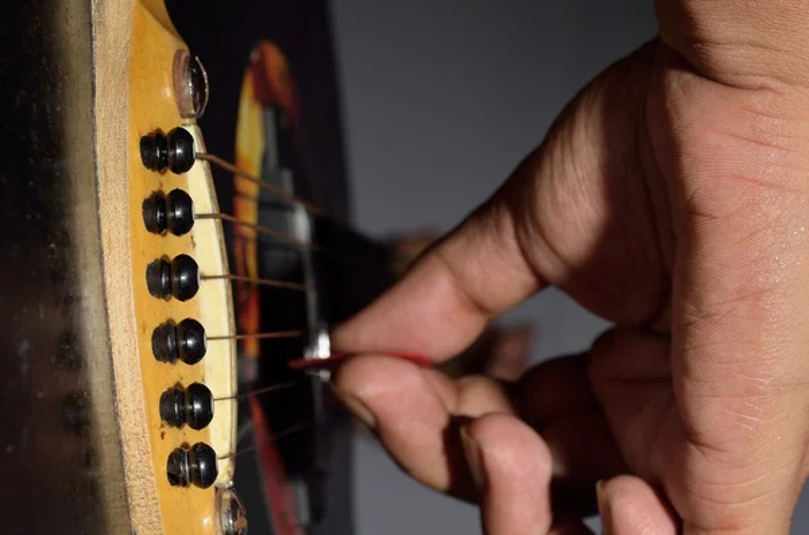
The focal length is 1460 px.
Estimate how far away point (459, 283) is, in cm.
30.0
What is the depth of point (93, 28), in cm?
20.3
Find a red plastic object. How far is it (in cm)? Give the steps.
Location: (345, 356)
Endpoints: (289, 364), (429, 359)
Size in the image = sqrt((429 - 289)**2 + (364 - 359)**2) = 140 px
Real size ~ 2.8 cm
Depth = focal length * real size / size in the image = 1460 * 2.8 / 140 = 29.2 cm
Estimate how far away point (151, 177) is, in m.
0.217
